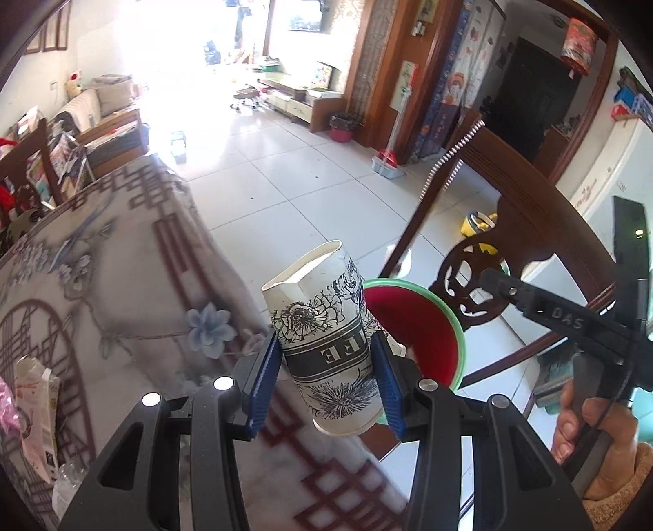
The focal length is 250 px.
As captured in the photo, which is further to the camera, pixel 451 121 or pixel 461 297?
pixel 451 121

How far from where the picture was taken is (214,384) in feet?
0.24

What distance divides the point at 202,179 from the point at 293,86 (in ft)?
4.93

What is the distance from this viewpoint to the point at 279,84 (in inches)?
86.11

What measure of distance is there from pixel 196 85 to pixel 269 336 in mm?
4963

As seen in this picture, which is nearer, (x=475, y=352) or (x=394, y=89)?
(x=475, y=352)

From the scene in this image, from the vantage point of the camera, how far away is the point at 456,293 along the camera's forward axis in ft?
1.54

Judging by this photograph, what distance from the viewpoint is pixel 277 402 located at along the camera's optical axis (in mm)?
219

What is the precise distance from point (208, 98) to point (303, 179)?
2.71m

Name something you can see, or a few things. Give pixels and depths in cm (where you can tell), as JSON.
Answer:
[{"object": "tiled floor", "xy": [306, 175], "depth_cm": 171.7}, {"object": "white paper cup", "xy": [326, 339], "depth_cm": 10.4}, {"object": "flower-print cloth", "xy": [122, 286], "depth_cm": 25.3}, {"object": "torn wrapper", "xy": [36, 413]}]

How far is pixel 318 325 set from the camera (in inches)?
4.08

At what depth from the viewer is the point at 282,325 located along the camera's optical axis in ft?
0.35

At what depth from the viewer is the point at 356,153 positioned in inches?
80.62

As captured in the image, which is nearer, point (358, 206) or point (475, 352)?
point (475, 352)

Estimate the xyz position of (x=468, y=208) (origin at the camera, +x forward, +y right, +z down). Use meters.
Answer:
(1.878, 1.230, -0.584)

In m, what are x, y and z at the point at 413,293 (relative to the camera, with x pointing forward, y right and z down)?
(0.434, 0.157, 0.033)

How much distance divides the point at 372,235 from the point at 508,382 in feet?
3.88

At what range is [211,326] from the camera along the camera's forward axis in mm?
252
